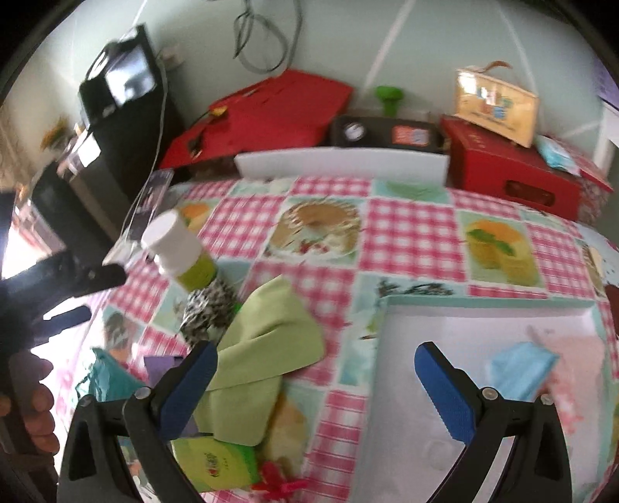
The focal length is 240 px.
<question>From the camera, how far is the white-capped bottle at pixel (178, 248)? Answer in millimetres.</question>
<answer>208 mm</answer>
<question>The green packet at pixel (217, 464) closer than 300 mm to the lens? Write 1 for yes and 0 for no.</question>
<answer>1</answer>
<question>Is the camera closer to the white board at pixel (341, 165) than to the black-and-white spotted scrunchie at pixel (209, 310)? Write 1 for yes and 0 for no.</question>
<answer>0</answer>
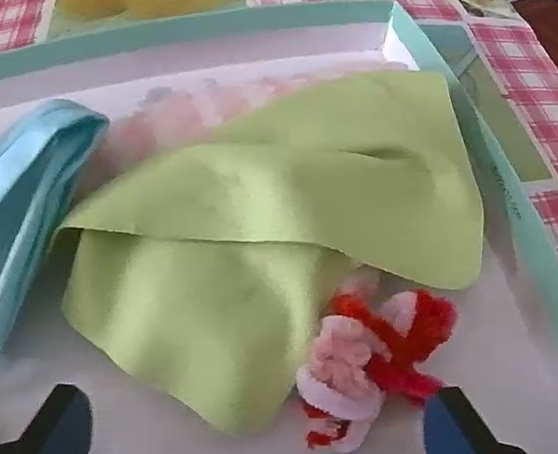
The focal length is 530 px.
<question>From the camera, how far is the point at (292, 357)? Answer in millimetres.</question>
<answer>146 mm</answer>
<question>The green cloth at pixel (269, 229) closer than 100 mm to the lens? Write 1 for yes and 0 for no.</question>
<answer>0</answer>
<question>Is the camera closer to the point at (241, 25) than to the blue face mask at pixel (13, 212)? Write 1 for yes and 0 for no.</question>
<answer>0</answer>
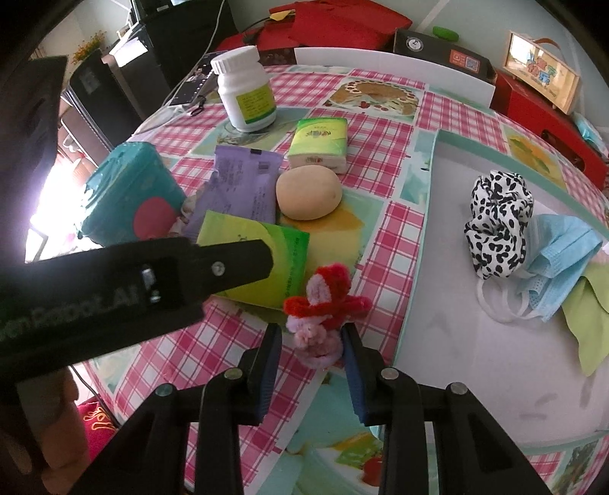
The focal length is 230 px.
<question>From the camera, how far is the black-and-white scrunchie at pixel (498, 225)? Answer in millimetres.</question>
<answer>102 mm</answer>
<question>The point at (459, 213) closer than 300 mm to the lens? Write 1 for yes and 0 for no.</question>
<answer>1</answer>
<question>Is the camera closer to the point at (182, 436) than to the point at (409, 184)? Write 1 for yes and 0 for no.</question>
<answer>1</answer>
